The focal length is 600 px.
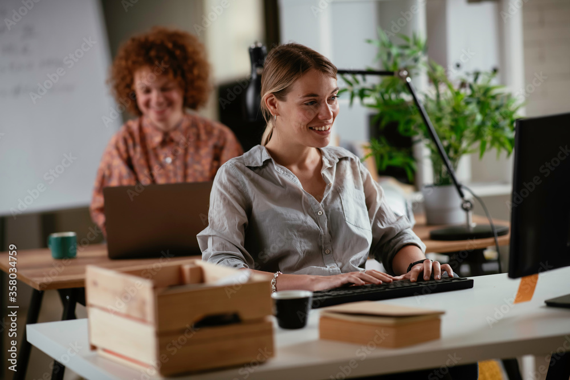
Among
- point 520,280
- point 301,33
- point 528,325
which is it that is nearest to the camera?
point 528,325

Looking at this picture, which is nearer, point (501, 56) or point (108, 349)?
point (108, 349)

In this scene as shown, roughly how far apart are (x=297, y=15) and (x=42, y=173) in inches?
67.2

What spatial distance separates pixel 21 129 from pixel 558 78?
127 inches

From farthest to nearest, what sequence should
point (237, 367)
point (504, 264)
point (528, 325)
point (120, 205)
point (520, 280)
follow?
point (504, 264) > point (120, 205) > point (520, 280) > point (528, 325) > point (237, 367)

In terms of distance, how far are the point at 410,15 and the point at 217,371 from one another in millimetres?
3234

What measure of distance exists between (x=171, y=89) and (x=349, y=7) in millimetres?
1522

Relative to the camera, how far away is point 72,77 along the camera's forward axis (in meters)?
3.18

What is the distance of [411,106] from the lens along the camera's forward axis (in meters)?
2.68

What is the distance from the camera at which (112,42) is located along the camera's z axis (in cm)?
334

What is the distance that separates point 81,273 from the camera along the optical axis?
1914 millimetres

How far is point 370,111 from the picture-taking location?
12.9ft

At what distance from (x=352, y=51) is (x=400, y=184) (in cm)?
97

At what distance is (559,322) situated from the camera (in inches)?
42.0

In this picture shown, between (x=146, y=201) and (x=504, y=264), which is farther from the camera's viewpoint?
(x=504, y=264)

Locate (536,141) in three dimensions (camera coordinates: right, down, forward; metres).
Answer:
(0.47, -0.09, 1.12)

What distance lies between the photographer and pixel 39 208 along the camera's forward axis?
311 cm

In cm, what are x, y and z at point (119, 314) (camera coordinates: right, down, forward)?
(-25, 19, 92)

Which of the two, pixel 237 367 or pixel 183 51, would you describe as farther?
pixel 183 51

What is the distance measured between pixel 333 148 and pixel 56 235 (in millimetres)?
1097

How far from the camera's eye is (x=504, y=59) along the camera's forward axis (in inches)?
153

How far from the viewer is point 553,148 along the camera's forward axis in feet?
3.77

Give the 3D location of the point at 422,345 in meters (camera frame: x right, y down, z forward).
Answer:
(0.22, 0.25, 0.95)
